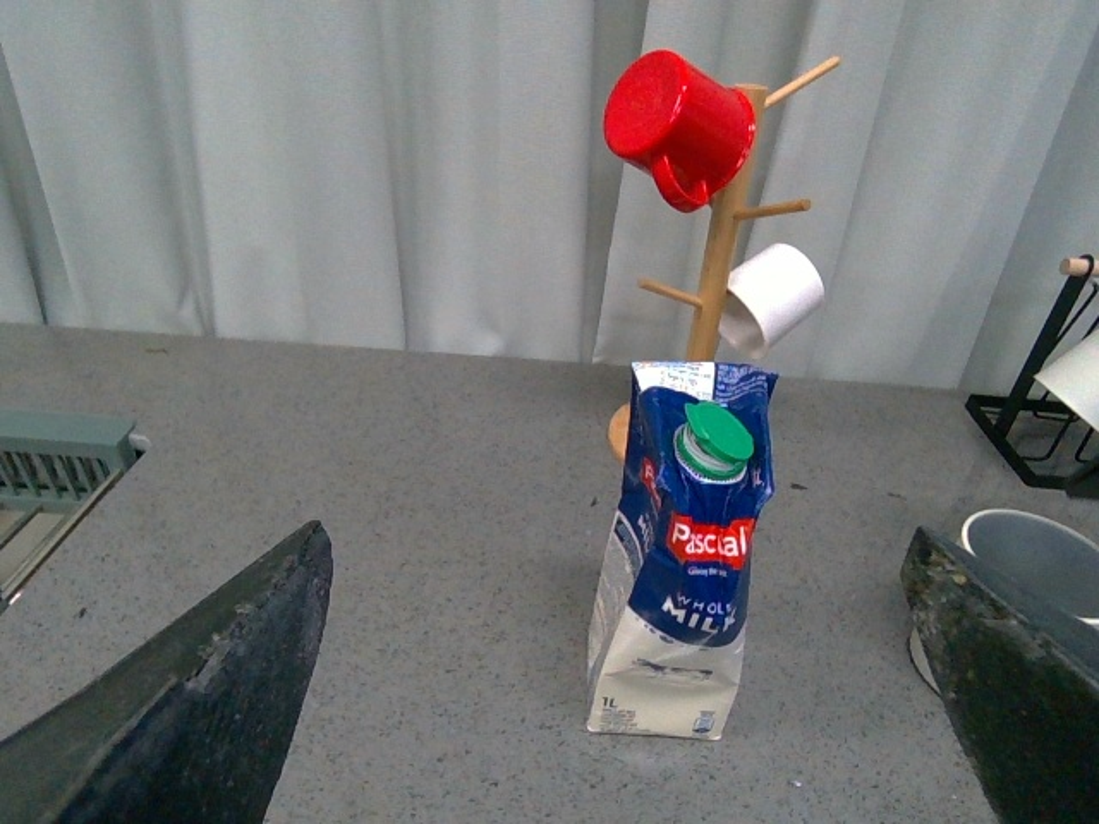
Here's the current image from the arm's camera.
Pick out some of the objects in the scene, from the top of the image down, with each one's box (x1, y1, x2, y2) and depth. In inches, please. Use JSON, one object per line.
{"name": "red mug", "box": [604, 50, 756, 213], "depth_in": 15.5}
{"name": "wooden mug tree", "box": [608, 57, 841, 462], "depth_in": 18.8}
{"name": "white mug", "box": [720, 244, 824, 359], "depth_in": 20.4}
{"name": "black metal rack", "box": [965, 254, 1099, 498], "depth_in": 23.9}
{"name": "blue milk carton", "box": [587, 362, 776, 740], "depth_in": 11.7}
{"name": "green plastic crate", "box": [0, 409, 139, 609], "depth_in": 22.8}
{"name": "white mug", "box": [908, 508, 1099, 692], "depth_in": 15.7}

